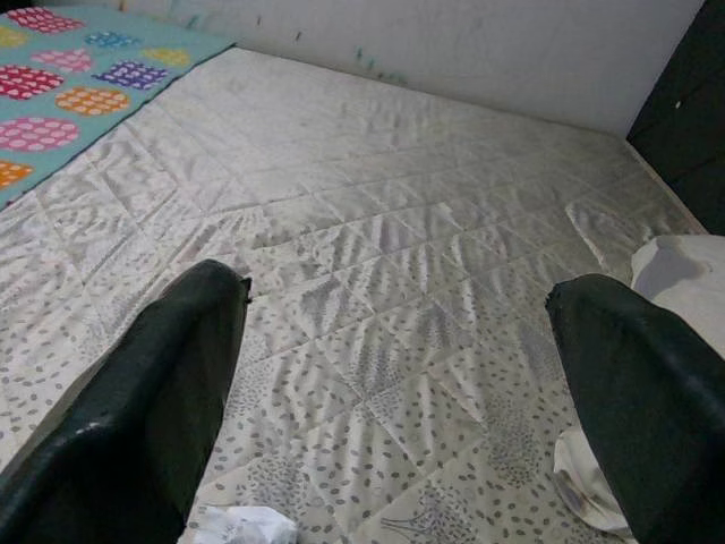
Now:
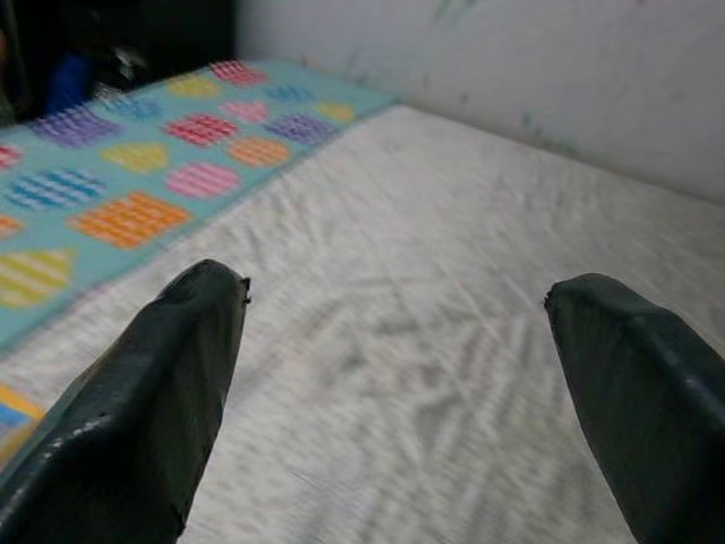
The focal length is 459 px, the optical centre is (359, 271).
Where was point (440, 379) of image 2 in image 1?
[317, 272]
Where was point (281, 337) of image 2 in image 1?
[163, 262]
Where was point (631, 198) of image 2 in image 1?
[455, 116]
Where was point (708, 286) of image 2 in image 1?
[516, 175]
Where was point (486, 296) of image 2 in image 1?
[345, 204]
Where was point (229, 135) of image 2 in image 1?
[54, 87]
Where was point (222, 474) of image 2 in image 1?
hidden
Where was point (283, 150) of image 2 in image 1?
[122, 98]
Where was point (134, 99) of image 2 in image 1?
out of view
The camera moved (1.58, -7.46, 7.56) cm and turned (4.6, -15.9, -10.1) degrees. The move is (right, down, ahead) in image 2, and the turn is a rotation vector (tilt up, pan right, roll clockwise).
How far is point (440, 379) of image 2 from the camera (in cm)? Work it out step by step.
Same point in image 1: (317, 272)
Lens distortion: small
Without the rotation = (317, 272) rotated by (-4.6, 15.9, 10.1) degrees = (442, 313)
Disparity in y = 313 - 379 = -66 px
Pixels from centre = 313 - 271 = 42 px
Depth = (focal length * move down - pixels from centre * move ahead) / disparity = (459 * (-7.46) - 42 * 7.56) / (-66) = (-3424.14 - 317.52) / (-66) = -3741.66 / (-66) = 56.7 cm
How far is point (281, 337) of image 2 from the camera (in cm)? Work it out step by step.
Same point in image 1: (163, 262)
Lens distortion: small
Without the rotation = (163, 262) rotated by (-4.6, 15.9, 10.1) degrees = (301, 277)
Disparity in y = 277 - 337 = -60 px
Pixels from centre = 277 - 271 = 6 px
Depth = (focal length * move down - pixels from centre * move ahead) / disparity = (459 * (-7.46) - 6 * 7.56) / (-60) = (-3424.14 - 45.36) / (-60) = -3469.5 / (-60) = 57.8 cm
